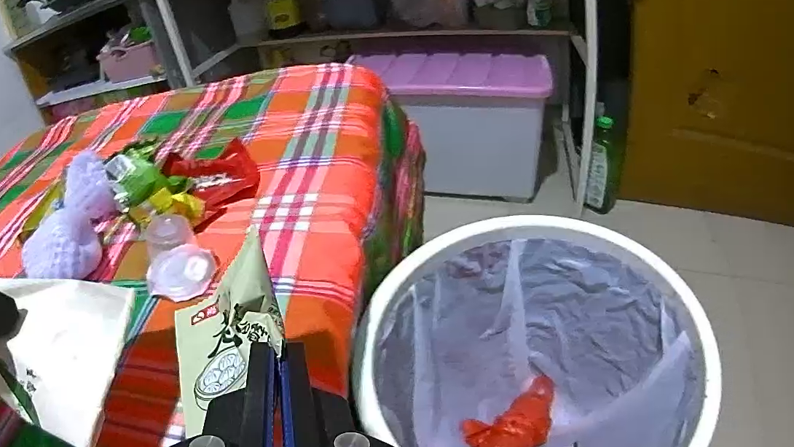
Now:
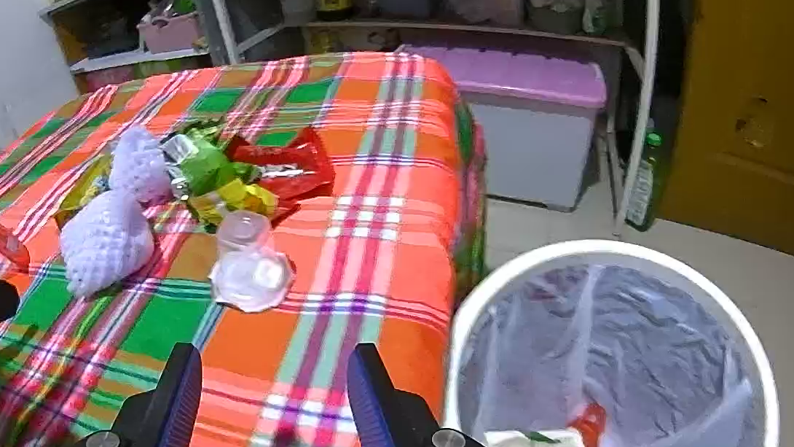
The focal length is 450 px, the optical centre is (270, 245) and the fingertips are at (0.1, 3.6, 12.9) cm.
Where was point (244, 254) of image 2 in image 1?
[175, 253]
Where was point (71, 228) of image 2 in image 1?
[31, 244]
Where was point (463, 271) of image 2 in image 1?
[384, 256]
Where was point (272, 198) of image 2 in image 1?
[199, 204]
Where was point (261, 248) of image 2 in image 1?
[189, 246]
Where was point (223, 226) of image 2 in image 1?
[150, 228]
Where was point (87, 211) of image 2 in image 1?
[43, 227]
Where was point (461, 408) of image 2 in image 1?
[386, 381]
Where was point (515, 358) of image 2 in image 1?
[449, 336]
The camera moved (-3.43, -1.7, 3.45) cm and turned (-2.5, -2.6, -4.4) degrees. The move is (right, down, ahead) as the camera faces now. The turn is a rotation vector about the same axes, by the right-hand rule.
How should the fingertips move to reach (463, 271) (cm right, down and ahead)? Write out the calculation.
Same point in image 1: (384, 256)
Lens distortion: too large to triangulate
Estimated depth ≈ 28.1 cm
Right of the camera ≈ 12.9 cm
Down from the camera ≈ 1.8 cm
From the fingertips = (right, down, depth) − fingertips = (12.9, 1.8, 28.1) − (0.1, 3.6, 12.9) = (12.8, -1.8, 15.2) cm
Between the fingers? no
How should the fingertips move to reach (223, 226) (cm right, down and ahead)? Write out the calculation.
Same point in image 1: (150, 228)
Lens distortion: too large to triangulate
Estimated depth ≈ 22.4 cm
Right of the camera = (x − centre x) × depth ÷ focal length = (223 − 270) × 22.4 ÷ 450 = -2.3 cm
Down from the camera = (y − centre y) × depth ÷ focal length = (226 − 245) × 22.4 ÷ 450 = -0.9 cm
From the fingertips = (right, down, depth) − fingertips = (-2.3, -0.9, 22.4) − (0.1, 3.6, 12.9) = (-2.4, -4.5, 9.5) cm
Between the fingers? no
